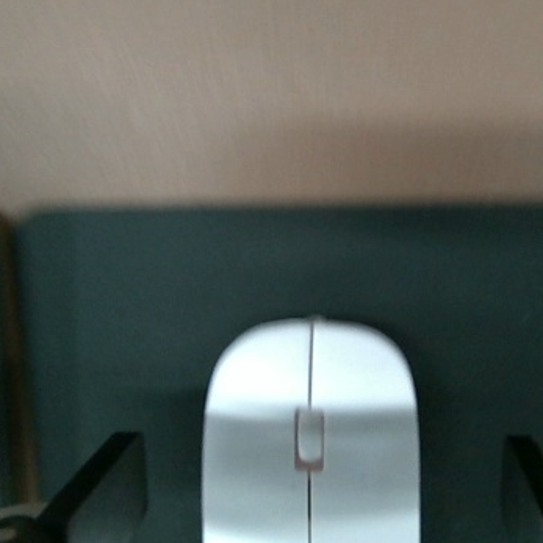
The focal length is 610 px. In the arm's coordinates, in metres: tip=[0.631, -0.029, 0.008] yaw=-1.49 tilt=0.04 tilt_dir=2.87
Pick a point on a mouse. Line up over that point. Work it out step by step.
Mouse: pixel (310, 456)
Going straight down, the gripper lands at: (323, 469)
Gap right in the picture ≈ -0.003 m
Gap up in the picture ≈ 0.008 m
Picture right, in the arm's axes = (cos(yaw), sin(yaw)) = (cos(-1.49), sin(-1.49)) = (0.081, -0.997)
Picture up, in the arm's axes = (-sin(yaw), cos(yaw)) = (0.997, 0.081)
Move = gap right * picture right + gap up * picture up = -0.003 * (0.081, -0.997) + 0.008 * (0.997, 0.081) = (0.008, 0.004) m
Goal = tip + move = (0.631, -0.029) + (0.008, 0.004) = (0.639, -0.025) m
Distance to move = sqrt(0.008^2 + 0.004^2) = 0.009 m
Lined up to begin with (within 0.02 m)? 0.009 < 0.02, so yes
